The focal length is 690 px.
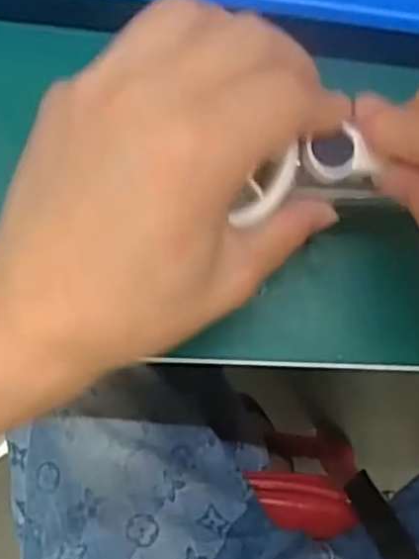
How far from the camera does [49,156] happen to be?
220 millimetres

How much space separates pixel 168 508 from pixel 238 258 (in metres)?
0.279

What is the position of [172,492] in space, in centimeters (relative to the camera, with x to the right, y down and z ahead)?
(-2.6, 14.5, 46.2)

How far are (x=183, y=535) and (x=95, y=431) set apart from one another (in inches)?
3.63

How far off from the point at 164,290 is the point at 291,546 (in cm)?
33.0

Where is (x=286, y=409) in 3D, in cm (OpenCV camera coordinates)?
(11.6, 19.9, 104.1)

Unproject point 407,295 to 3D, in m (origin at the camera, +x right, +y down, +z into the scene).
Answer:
(0.083, 0.007, 0.290)

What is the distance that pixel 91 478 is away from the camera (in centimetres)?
46.0

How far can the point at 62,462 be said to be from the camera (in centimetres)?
46.8

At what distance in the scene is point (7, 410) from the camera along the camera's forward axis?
0.212 m

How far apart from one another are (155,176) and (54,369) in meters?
0.064

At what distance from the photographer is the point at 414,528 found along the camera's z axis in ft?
1.595

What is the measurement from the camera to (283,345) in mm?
298

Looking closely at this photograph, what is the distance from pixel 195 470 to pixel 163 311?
12.07 inches

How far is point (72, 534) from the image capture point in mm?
448

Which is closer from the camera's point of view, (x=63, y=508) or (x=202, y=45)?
(x=202, y=45)

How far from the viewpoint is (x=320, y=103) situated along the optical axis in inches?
9.15

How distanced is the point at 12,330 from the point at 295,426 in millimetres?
874

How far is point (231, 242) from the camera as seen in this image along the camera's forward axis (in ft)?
0.750
